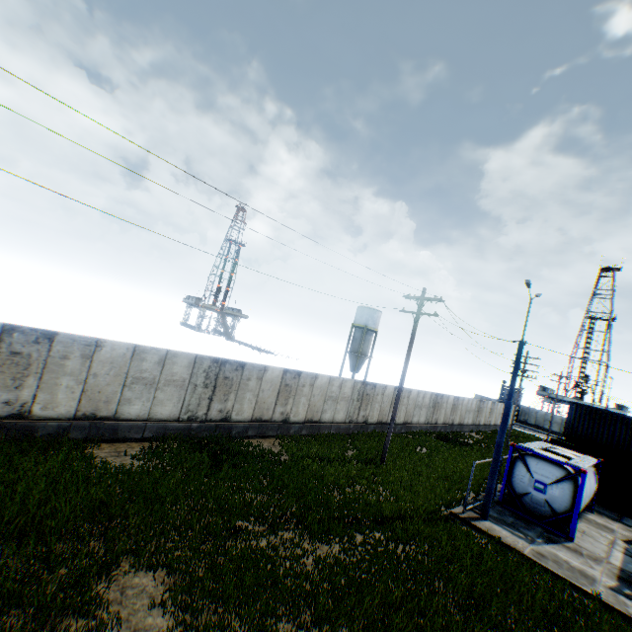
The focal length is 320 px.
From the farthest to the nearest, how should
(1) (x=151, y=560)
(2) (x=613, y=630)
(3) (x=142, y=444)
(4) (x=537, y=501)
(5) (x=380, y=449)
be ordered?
1. (5) (x=380, y=449)
2. (4) (x=537, y=501)
3. (3) (x=142, y=444)
4. (2) (x=613, y=630)
5. (1) (x=151, y=560)

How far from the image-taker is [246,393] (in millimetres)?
15602

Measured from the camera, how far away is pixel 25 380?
398 inches

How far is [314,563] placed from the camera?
8305 millimetres

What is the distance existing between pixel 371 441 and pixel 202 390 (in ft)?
38.7

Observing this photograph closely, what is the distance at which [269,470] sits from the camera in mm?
12938

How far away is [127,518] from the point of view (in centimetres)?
790

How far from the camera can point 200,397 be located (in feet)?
46.2

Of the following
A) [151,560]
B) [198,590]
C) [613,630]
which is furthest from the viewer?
[613,630]

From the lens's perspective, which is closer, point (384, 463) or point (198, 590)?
point (198, 590)

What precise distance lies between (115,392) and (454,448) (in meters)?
24.1

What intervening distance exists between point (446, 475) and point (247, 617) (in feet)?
46.8

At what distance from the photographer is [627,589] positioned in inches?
429

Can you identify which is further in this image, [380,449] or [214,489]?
[380,449]

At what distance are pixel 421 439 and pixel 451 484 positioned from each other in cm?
881

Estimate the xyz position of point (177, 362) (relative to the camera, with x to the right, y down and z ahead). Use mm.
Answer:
(-5797, 1960, 13203)

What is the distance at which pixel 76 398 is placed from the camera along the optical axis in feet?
36.3

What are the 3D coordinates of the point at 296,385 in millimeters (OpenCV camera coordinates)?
(-1079, 3900, 17703)

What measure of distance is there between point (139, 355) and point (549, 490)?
1879 cm

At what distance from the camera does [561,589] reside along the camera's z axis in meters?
9.77

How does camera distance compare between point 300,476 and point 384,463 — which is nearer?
point 300,476

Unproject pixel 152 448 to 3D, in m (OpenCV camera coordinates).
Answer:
(-6.13, 4.98, 11.86)

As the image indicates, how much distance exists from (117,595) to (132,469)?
472cm
